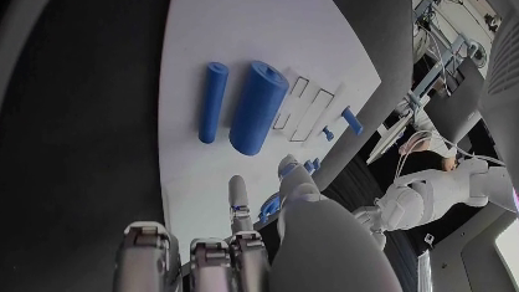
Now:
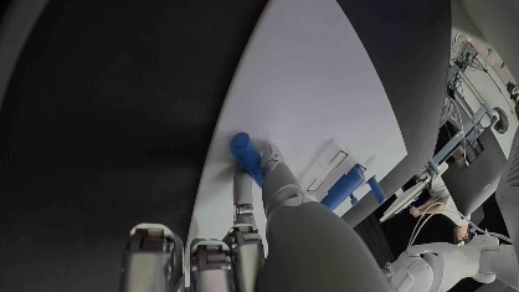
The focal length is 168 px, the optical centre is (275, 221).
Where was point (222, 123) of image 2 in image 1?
[164, 73]
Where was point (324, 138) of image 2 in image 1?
[280, 68]
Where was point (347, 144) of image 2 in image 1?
[308, 72]
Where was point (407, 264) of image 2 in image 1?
[396, 195]
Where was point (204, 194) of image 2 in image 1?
[166, 155]
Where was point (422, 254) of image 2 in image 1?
[410, 183]
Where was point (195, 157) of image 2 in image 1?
[147, 117]
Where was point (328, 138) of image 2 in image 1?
[285, 67]
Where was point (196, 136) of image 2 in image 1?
[143, 95]
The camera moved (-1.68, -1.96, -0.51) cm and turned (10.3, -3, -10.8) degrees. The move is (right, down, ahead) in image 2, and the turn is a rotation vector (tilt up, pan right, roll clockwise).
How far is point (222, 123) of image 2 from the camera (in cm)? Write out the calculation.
Match in image 1: (164, 73)
Lens distortion: too large to triangulate
Estimated depth ~ 9.5 cm
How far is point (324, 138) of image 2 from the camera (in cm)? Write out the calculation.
Match in image 1: (280, 68)
Lens distortion: too large to triangulate
Estimated depth ~ 15.1 cm
